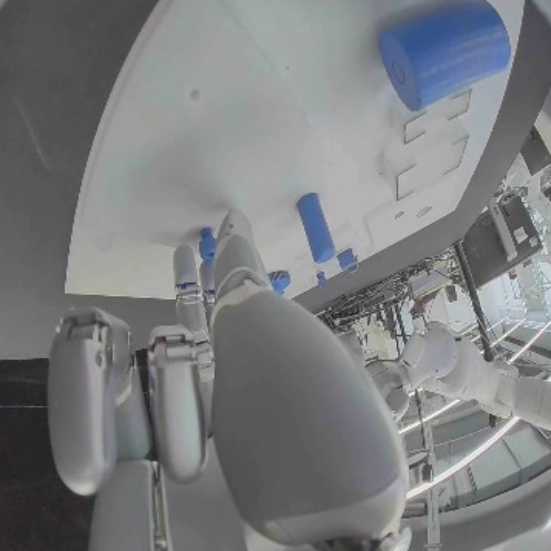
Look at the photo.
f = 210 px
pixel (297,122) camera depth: 10.4 cm
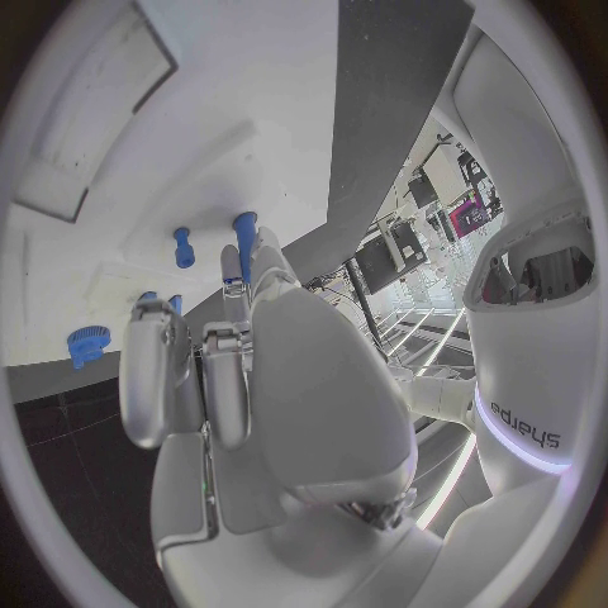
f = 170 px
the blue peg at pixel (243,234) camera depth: 12.1 cm
